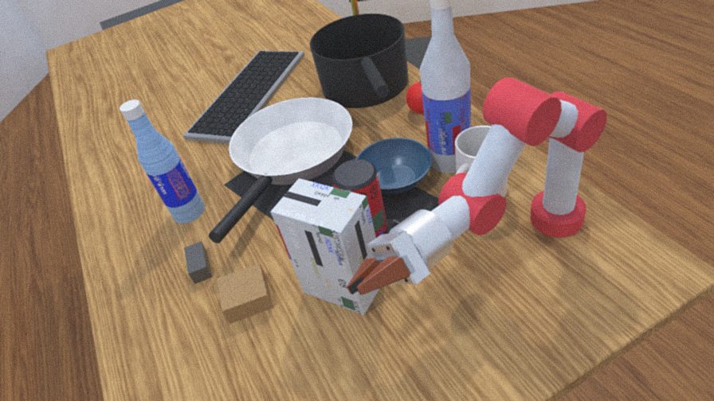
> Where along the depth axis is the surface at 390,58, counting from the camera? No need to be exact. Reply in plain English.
Depth: 1029 millimetres.
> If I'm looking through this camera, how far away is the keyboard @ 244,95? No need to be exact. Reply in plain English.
1170 millimetres from the camera.
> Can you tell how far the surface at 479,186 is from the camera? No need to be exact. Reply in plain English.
Estimated at 618 millimetres.
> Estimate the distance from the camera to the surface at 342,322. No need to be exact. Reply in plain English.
Roughly 715 millimetres.
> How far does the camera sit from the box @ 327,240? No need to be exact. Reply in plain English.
Looks like 626 millimetres.
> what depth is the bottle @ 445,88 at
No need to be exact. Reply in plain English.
The bottle @ 445,88 sits about 779 millimetres away.
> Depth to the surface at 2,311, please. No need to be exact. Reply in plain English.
2126 millimetres from the camera.
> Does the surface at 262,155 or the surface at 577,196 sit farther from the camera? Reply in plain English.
The surface at 262,155 sits farther back.
